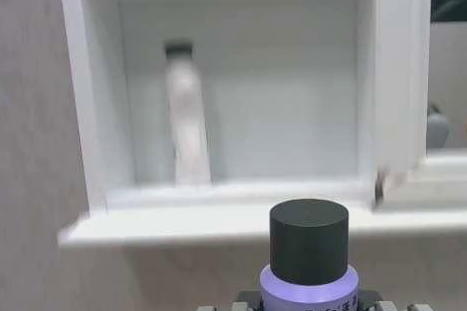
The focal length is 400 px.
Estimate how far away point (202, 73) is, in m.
0.454
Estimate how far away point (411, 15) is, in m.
0.341
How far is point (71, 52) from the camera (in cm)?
35.6
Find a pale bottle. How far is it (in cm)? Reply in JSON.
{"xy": [187, 113], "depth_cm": 40.7}
